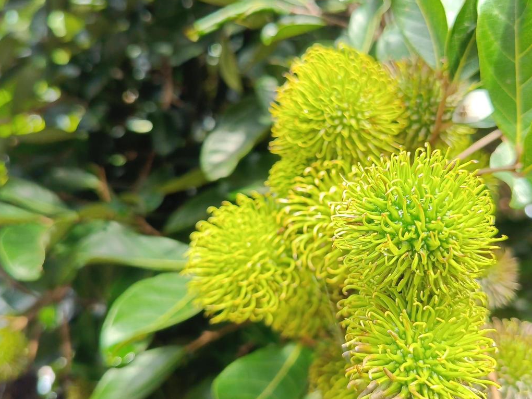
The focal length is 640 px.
> Check which of the green leaf seen at <520, 44> and the stem of fruit cluster seen at <497, 397> is farther from the camera.
It would be the stem of fruit cluster.
> Does the twig seen at <480, 144> or the green rambutan fruit seen at <415, 224> sit farther from the camera?
The twig.
> From where this photo was taken, how far away is the spot at <498, 49>? Answer in m.
About 0.210 meters.
